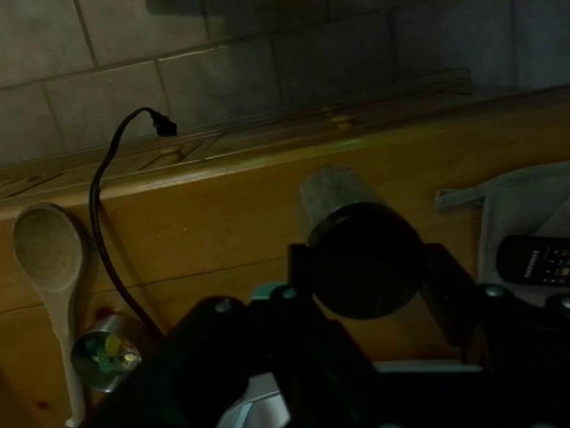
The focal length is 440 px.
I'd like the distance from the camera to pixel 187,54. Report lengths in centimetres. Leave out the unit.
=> 112.4
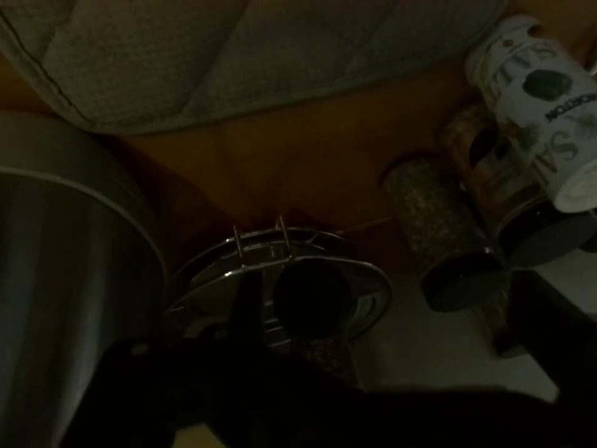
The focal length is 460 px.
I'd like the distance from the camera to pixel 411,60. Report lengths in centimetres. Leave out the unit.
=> 21.4
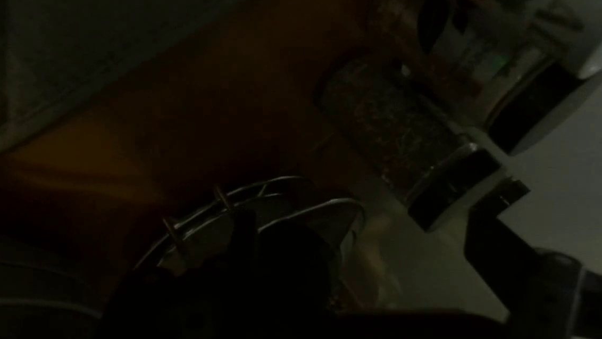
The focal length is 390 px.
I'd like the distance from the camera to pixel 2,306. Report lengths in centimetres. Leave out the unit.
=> 11.8
